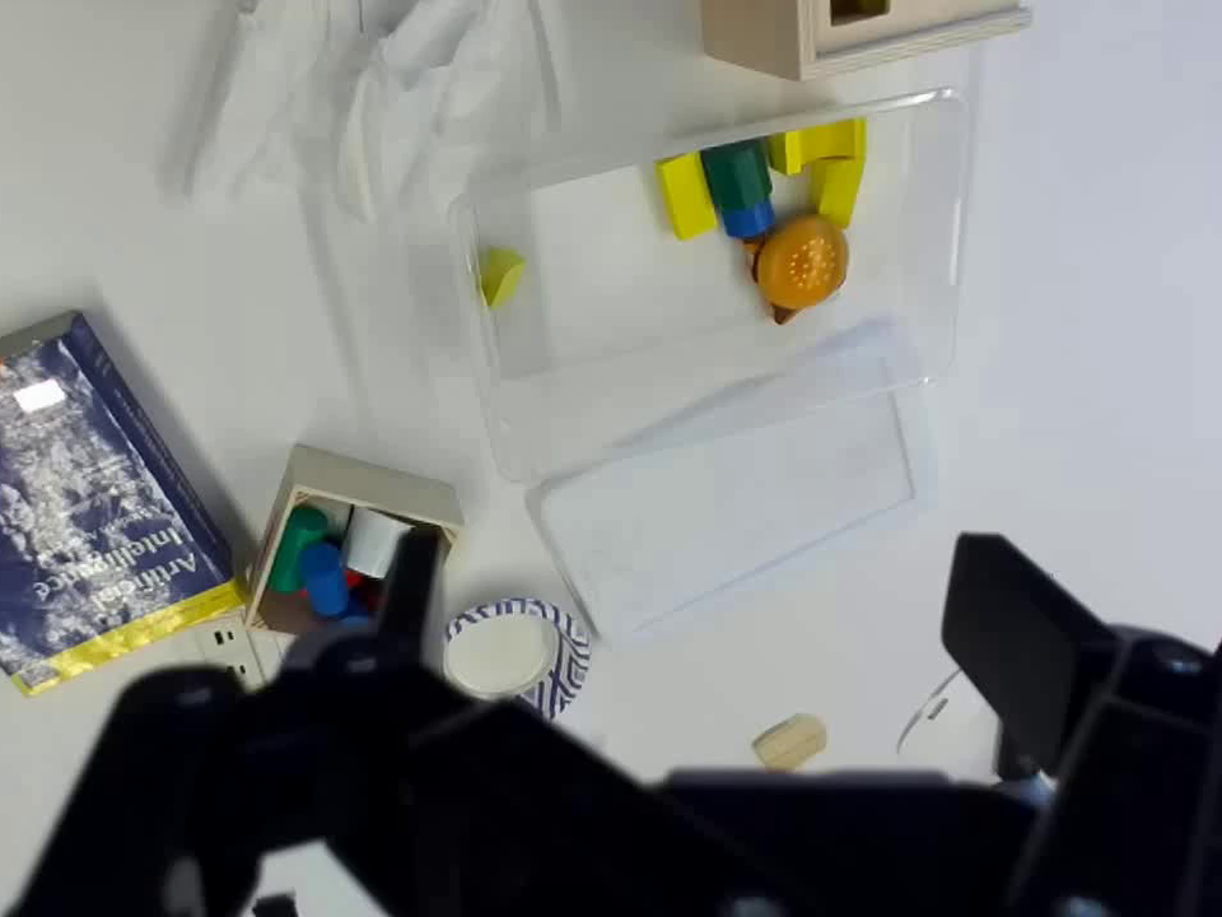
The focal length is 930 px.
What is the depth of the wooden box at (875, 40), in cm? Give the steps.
Real size ≈ 16.2 cm
Edges: (704, 40), (979, 40)
Size in the image = 979 − 704 = 275 px
Depth = focal length × real size / size in the image = 930 × 16.2 / 275 = 54.8 cm
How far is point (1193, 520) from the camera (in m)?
0.96
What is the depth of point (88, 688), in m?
0.78
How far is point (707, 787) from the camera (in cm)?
9.5
